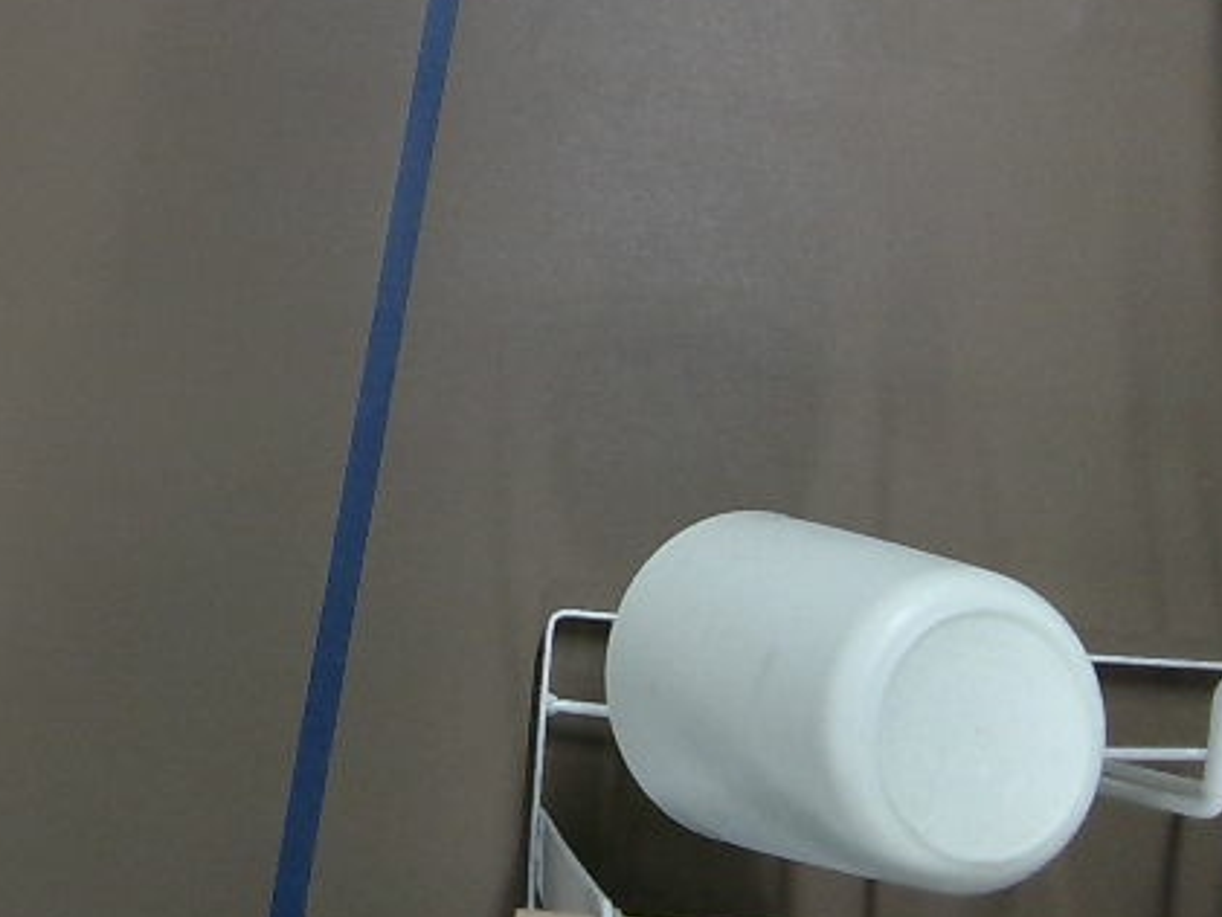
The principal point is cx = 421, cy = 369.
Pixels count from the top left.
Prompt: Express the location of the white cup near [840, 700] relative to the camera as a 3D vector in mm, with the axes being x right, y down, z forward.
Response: 74, 58, 236

